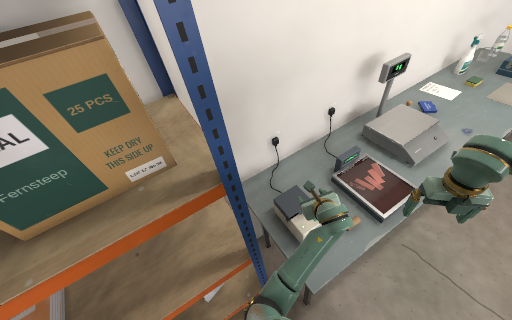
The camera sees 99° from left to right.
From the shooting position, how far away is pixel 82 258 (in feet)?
1.223

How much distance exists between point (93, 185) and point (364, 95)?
146.5cm

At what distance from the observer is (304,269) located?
1.737ft

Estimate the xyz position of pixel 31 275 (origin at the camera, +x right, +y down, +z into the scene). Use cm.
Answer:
(-36.8, 18.9, 36.3)

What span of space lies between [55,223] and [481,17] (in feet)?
8.684

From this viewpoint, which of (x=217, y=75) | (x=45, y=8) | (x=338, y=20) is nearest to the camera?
(x=45, y=8)

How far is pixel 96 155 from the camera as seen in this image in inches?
15.36

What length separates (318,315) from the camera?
1.393m

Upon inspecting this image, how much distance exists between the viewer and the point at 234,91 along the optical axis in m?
0.873

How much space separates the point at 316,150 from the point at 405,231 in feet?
3.420

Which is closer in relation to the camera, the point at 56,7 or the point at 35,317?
the point at 56,7

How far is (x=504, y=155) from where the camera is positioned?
378mm

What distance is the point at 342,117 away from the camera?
1.409 m

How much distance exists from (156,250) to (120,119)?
609mm

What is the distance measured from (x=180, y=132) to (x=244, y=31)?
1.433 ft

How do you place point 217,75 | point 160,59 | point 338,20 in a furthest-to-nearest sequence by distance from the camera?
point 338,20, point 217,75, point 160,59

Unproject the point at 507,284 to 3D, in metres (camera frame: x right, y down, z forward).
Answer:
(1.573, 0.779, 1.385)

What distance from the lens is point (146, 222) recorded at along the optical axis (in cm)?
40.6

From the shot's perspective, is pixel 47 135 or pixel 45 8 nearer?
pixel 47 135

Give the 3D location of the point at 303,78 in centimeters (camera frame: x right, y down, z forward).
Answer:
(22.1, -38.0, 103.1)

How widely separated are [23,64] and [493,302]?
7.365ft

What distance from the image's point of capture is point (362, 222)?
0.986 m

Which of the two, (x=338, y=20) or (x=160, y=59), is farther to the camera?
(x=338, y=20)
